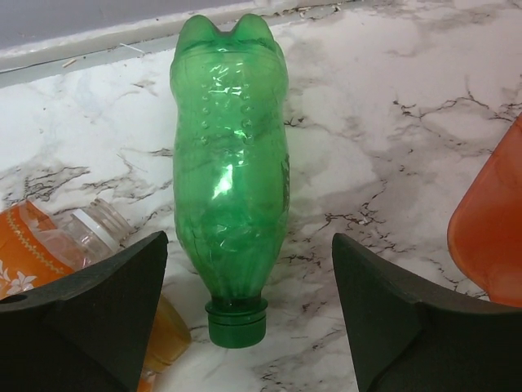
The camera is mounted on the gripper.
> With a gradient filter shading the lower part of the frame, which of the green bottle at x=229, y=77 or the orange bottle at x=484, y=230 receives heavier shading?
the orange bottle
> After turning this image 90 degrees to the right, is the orange bottle at x=484, y=230 in the top or bottom half?
bottom
> If the green bottle at x=229, y=77 were pushed straight away from the orange bottle at x=484, y=230, which way would it move from the camera's view, right or left?
left
